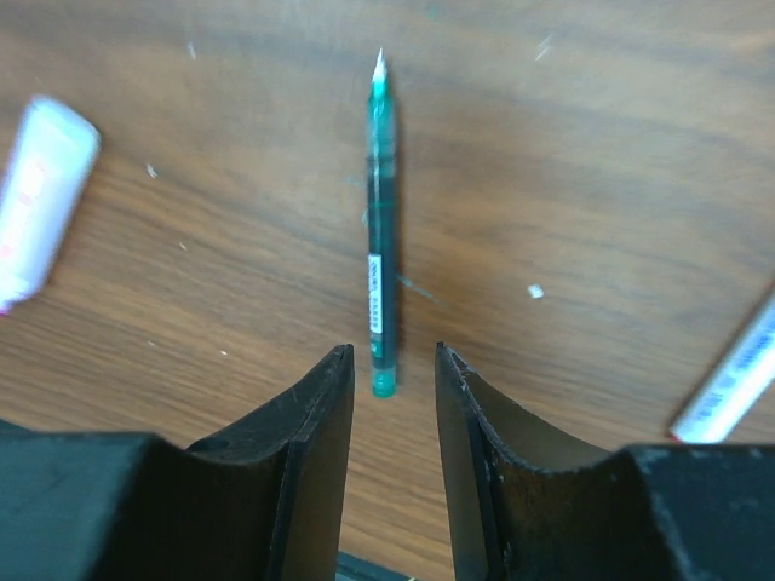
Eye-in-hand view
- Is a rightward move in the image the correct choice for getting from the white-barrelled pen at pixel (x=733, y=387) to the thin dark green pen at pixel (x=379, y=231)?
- No
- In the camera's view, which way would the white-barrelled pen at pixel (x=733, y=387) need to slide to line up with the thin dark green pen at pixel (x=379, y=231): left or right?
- Left
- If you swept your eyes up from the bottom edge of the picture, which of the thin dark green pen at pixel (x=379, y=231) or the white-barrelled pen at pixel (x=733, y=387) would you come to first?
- The white-barrelled pen
